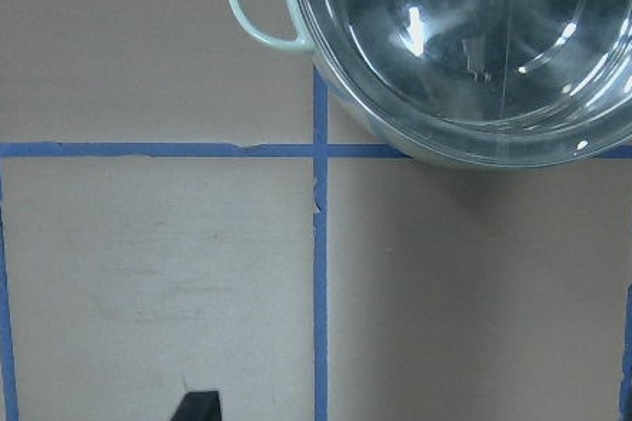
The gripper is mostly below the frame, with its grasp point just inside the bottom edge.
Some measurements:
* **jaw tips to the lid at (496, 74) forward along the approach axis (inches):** 12.1
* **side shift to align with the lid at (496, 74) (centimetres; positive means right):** 6.3
